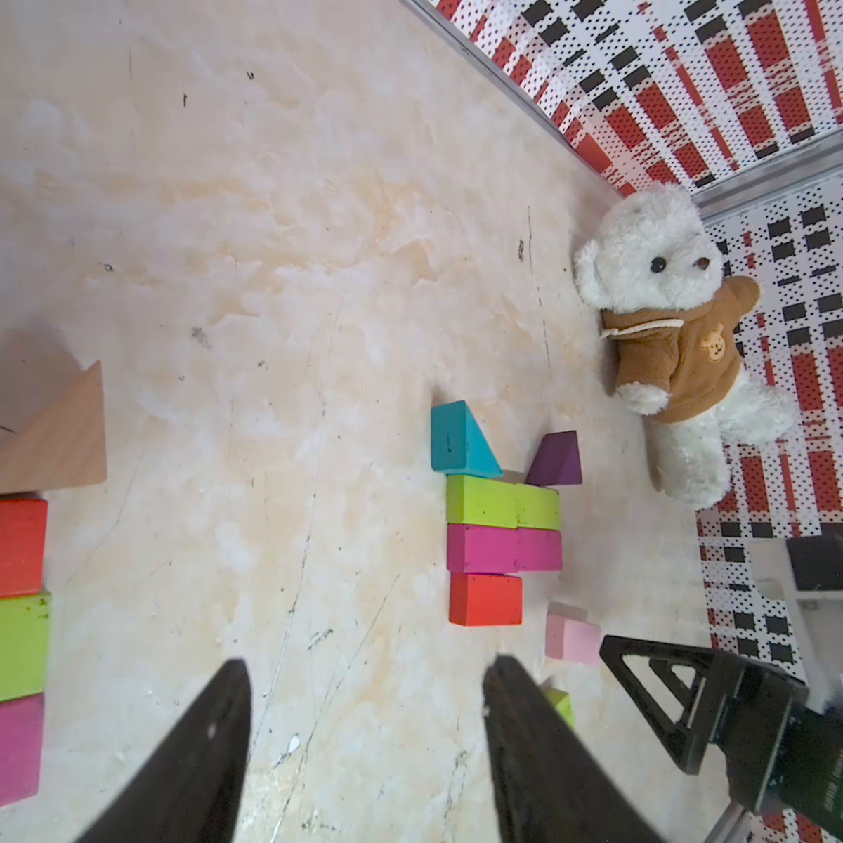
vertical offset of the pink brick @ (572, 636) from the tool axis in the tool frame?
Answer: 22.0 cm down
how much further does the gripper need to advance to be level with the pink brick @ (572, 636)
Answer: 19.3 cm
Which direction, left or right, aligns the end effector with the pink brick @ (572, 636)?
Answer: right
